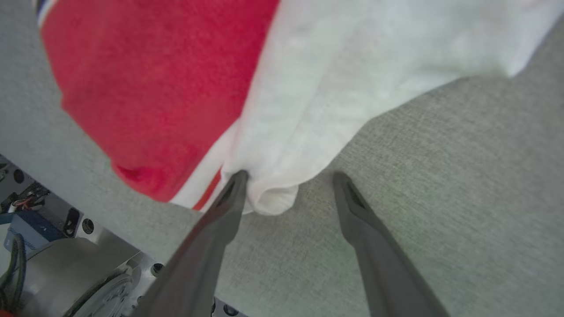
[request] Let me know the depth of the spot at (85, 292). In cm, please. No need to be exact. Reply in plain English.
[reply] Looking through the camera, the spot at (85, 292) is about 25 centimeters away.
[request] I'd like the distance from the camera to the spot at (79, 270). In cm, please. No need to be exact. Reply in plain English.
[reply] The depth at the spot at (79, 270) is 26 centimeters.
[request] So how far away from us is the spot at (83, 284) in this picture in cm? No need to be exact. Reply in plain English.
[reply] The depth at the spot at (83, 284) is 25 centimeters.
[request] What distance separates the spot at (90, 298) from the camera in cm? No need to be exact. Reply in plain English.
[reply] The camera sees the spot at (90, 298) at a depth of 26 centimeters.
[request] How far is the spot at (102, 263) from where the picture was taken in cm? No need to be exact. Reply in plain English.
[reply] The camera is separated from the spot at (102, 263) by 28 centimeters.
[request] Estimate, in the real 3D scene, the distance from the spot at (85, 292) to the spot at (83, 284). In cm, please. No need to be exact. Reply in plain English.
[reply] The 3D distance between the spot at (85, 292) and the spot at (83, 284) comes to 1 centimeter.
